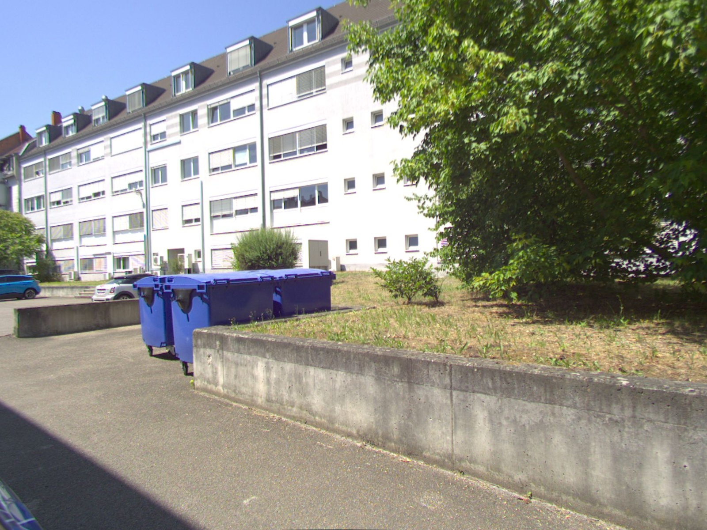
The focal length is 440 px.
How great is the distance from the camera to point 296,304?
6503mm

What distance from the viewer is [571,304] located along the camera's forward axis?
20.1ft

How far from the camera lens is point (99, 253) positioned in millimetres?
35306

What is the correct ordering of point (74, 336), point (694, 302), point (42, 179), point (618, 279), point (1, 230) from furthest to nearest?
1. point (42, 179)
2. point (1, 230)
3. point (74, 336)
4. point (694, 302)
5. point (618, 279)

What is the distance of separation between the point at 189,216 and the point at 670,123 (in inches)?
1130

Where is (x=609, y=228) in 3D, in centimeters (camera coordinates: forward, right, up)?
(502, 286, 40)

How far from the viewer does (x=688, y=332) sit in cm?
384

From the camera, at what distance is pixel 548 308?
5.80 metres

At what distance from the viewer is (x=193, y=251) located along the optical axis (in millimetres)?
29199

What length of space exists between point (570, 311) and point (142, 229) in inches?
1289

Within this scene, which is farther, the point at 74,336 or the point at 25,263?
the point at 25,263

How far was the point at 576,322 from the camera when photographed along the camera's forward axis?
14.8ft

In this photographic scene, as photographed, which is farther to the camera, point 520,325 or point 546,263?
point 546,263

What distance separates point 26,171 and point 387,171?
40.6 meters

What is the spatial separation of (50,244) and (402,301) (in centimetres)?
4319

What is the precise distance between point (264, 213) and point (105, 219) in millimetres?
17225

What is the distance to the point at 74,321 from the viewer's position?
406 inches

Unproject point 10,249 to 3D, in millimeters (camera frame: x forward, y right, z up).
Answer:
(35689, -28441, 1222)

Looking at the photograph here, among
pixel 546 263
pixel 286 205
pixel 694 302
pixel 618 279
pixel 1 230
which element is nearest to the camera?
pixel 546 263

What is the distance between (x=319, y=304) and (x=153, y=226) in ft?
94.3

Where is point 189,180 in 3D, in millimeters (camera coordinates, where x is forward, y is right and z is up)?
(29298, -11035, 5498)

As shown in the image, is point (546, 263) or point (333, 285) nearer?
point (546, 263)

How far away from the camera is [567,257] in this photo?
5088 millimetres
